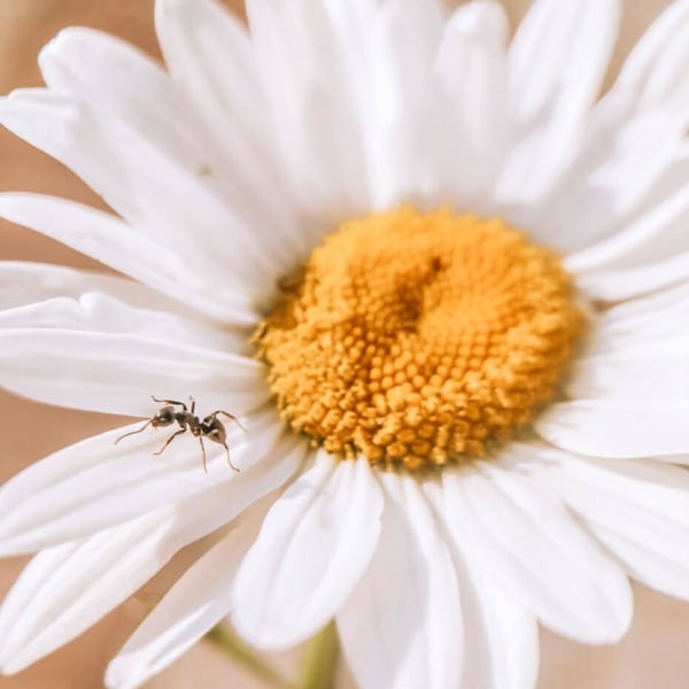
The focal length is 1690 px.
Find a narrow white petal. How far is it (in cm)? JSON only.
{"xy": [536, 554], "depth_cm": 7.3}
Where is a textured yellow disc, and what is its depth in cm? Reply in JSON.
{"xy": [418, 338], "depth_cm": 8.1}
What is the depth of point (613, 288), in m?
0.085
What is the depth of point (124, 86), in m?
0.080
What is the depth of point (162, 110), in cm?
8.1
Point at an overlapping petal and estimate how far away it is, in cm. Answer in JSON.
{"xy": [309, 554], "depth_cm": 7.2}
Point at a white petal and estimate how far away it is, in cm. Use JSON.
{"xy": [171, 110], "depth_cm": 8.1}
